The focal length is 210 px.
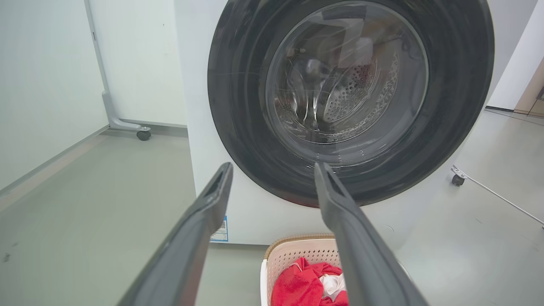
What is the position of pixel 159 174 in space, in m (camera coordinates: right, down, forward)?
(-0.429, 0.047, 0.782)

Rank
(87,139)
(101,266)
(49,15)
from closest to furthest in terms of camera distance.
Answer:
1. (101,266)
2. (49,15)
3. (87,139)

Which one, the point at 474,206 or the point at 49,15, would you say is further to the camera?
the point at 474,206

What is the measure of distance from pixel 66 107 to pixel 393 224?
1227 millimetres

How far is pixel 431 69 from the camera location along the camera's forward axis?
1.207ft

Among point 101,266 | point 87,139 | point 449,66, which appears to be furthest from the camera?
point 87,139

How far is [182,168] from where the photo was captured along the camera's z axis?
840 mm

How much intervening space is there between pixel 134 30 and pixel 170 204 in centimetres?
70.3

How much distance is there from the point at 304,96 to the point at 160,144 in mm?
790

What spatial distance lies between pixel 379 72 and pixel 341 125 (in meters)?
0.13

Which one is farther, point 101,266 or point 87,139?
point 87,139

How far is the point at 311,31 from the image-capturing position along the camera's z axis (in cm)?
35.4

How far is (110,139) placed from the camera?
3.053ft

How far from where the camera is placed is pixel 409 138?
42.0 centimetres

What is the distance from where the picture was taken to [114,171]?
0.76m

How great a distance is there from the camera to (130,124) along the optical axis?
99.9 centimetres

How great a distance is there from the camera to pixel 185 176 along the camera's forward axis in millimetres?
801

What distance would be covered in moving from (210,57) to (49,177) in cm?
78.5

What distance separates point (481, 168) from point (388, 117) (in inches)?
53.81

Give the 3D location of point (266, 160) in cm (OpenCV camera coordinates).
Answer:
(-1.4, -0.5, 45.3)

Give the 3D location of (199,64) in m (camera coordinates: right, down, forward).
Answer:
(-0.131, -0.176, 0.370)

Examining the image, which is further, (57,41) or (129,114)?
(129,114)

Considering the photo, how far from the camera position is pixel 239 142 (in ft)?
1.41
